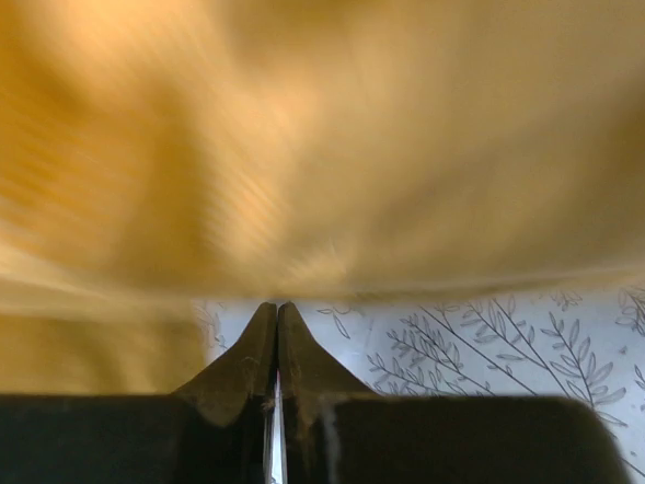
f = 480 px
**Is it the case that point column 626, row 403 lies farther from the camera than point column 436, row 350? True or false?**
False.

**What's the length of the vector from point column 436, row 350 to point column 626, row 403? Reply in plain English.**
Best guess: 6.0 cm.

**depth of point column 619, row 441
Reply in plain English.**
Maybe 15.6 cm.

**Point column 568, row 323 is less than 7 cm from camera, true? True or false?**
False.

**depth of point column 596, row 341
Reply in plain English.**
Looks like 16.3 cm.

**Tell me the distance from the camera to point column 605, row 402. Reply in plain English.**
Somewhere near 15.9 cm.

**I want to know how far point column 644, row 318 is from the camera. Reply in plain English.**
Roughly 15.8 cm from the viewpoint.

